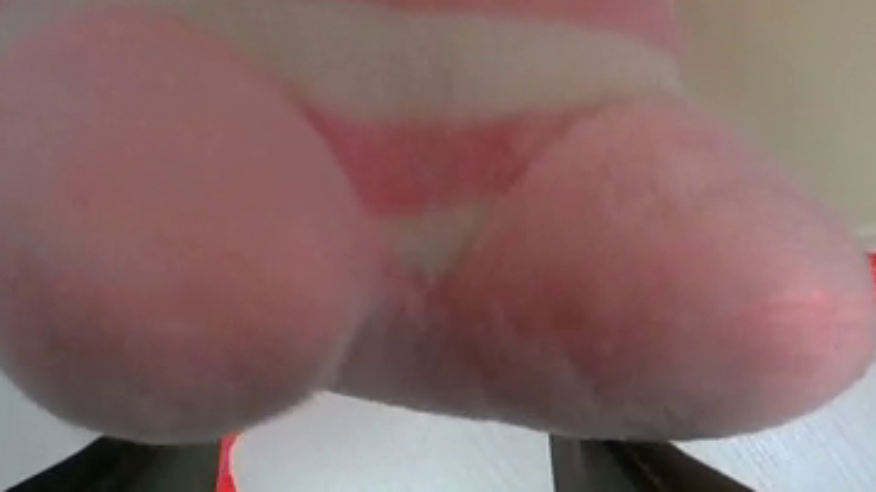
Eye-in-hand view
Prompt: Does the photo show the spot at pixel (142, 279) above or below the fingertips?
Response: above

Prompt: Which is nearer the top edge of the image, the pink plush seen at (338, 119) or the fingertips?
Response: the pink plush seen at (338, 119)

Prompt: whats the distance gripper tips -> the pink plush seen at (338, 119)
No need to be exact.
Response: 7 centimetres

